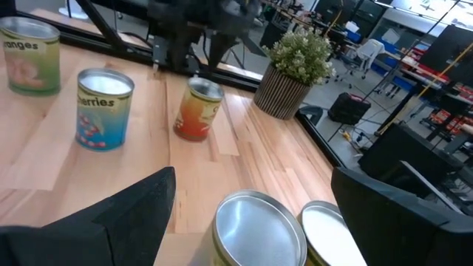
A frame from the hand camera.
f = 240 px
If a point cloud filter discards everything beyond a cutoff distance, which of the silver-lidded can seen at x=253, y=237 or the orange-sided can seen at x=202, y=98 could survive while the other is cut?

the silver-lidded can

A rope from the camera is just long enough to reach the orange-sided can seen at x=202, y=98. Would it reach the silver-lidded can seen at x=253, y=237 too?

yes

